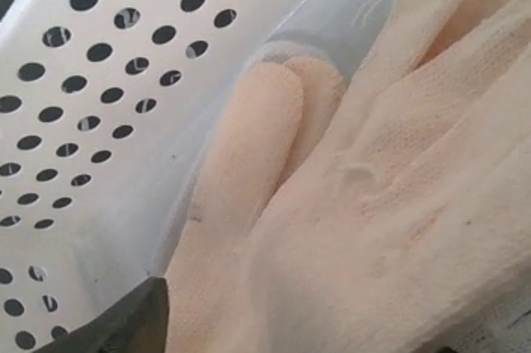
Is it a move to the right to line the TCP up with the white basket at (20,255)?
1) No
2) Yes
1
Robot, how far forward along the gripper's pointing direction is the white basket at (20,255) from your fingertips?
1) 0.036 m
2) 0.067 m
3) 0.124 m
2
